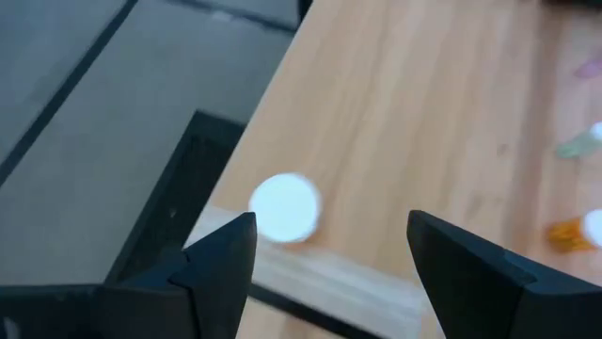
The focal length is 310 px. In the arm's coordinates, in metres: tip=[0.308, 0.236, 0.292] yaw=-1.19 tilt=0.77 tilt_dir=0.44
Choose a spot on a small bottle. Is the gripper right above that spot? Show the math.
Small bottle: at (576, 234)
Spot straight below the gripper: (327, 270)
Offset right in the image ≈ 0.290 m
Offset up in the image ≈ 0.049 m
Image right, in the arm's axes = (cos(yaw), sin(yaw)) = (cos(-1.19), sin(-1.19)) = (0.372, -0.928)
Image up, in the arm's axes = (-sin(yaw), cos(yaw)) = (0.928, 0.372)
Move = offset right * image right + offset up * image up = 0.290 * (0.372, -0.928) + 0.049 * (0.928, 0.372) = (0.153, -0.251) m
Goal = tip + move = (0.308, 0.236) + (0.153, -0.251) = (0.461, -0.015) m
Length of the move = sqrt(0.153^2 + (-0.251)^2) = 0.294 m
Lined up (within 0.02 m)? 0.294 >= 0.02, so no
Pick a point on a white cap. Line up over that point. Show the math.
White cap: at (285, 202)
Spot straight below the gripper: (327, 270)
Offset right in the image ≈ -0.027 m
Offset up in the image ≈ 0.035 m
Image right, in the arm's axes = (cos(yaw), sin(yaw)) = (cos(-1.19), sin(-1.19)) = (0.372, -0.928)
Image up, in the arm's axes = (-sin(yaw), cos(yaw)) = (0.928, 0.372)
Move = offset right * image right + offset up * image up = -0.027 * (0.372, -0.928) + 0.035 * (0.928, 0.372) = (0.022, 0.038) m
Goal = tip + move = (0.308, 0.236) + (0.022, 0.038) = (0.330, 0.274) m
Length of the move = sqrt(0.022^2 + 0.038^2) = 0.044 m
Lined up before moving (within 0.02 m)? 0.044 >= 0.02, so no
